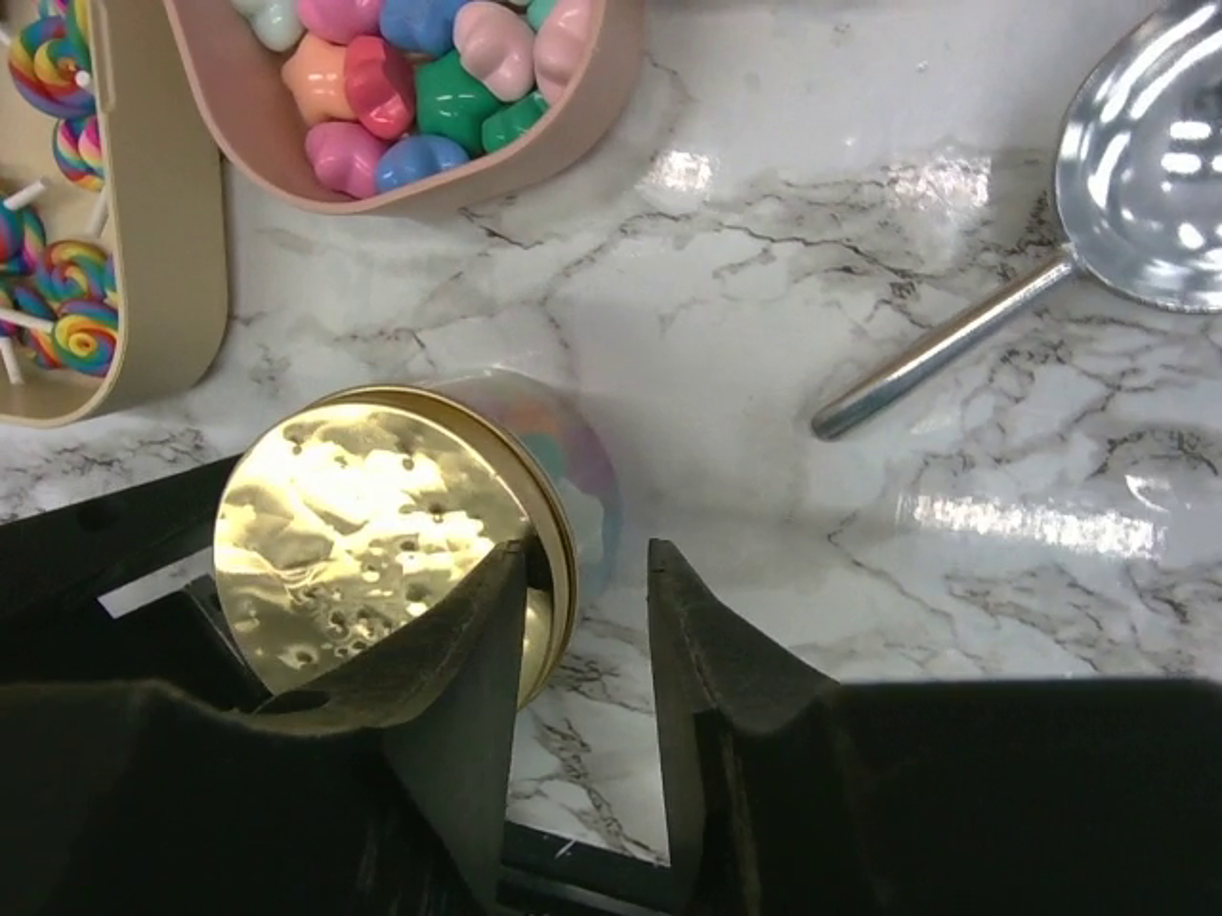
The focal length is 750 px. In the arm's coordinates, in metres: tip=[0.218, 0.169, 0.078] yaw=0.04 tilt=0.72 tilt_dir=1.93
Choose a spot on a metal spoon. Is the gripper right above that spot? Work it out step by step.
Metal spoon: at (1138, 157)
Where the gripper would land: (655, 487)
Gap right in the picture ≈ 0.104 m
Gap up in the picture ≈ 0.079 m
Picture right, in the arm's axes = (cos(yaw), sin(yaw)) = (cos(0.04), sin(0.04)) = (0.999, 0.040)
Picture up, in the arm's axes = (-sin(yaw), cos(yaw)) = (-0.040, 0.999)
Move = gap right · picture right + gap up · picture up = 0.104 · (0.999, 0.040) + 0.079 · (-0.040, 0.999) = (0.101, 0.083) m
New position = tip + move = (0.218, 0.169) + (0.101, 0.083) = (0.319, 0.252) m
Length of the move = √(0.101² + 0.083²) = 0.131 m
Lined up (within 0.02 m)? 0.131 ≥ 0.02, so no
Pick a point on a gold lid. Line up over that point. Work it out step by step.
Gold lid: at (358, 510)
Where the gripper would land: (655, 487)
Gap right in the picture ≈ -0.050 m
Gap up in the picture ≈ 0.008 m, after correcting for the viewing angle (in raw pixels, the point is below the landing spot)
Picture right, in the arm's axes = (cos(yaw), sin(yaw)) = (cos(0.04), sin(0.04)) = (0.999, 0.040)
Picture up, in the arm's axes = (-sin(yaw), cos(yaw)) = (-0.040, 0.999)
Move = gap right · picture right + gap up · picture up = -0.050 · (0.999, 0.040) + 0.008 · (-0.040, 0.999) = (-0.050, 0.006) m
New position = tip + move = (0.218, 0.169) + (-0.050, 0.006) = (0.168, 0.175) m
Length of the move = √((-0.050)² + 0.006²) = 0.050 m
Lined up before the move (within 0.02 m)? 0.050 ≥ 0.02, so no
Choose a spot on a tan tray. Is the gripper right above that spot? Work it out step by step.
Tan tray: at (163, 237)
Where the gripper would land: (655, 487)
Gap right in the picture ≈ -0.126 m
Gap up in the picture ≈ 0.069 m
Picture right, in the arm's axes = (cos(yaw), sin(yaw)) = (cos(0.04), sin(0.04)) = (0.999, 0.040)
Picture up, in the arm's axes = (-sin(yaw), cos(yaw)) = (-0.040, 0.999)
Move = gap right · picture right + gap up · picture up = -0.126 · (0.999, 0.040) + 0.069 · (-0.040, 0.999) = (-0.129, 0.064) m
New position = tip + move = (0.218, 0.169) + (-0.129, 0.064) = (0.089, 0.233) m
Length of the move = √((-0.129)² + 0.064²) = 0.144 m
Lined up (within 0.02 m)? 0.144 ≥ 0.02, so no
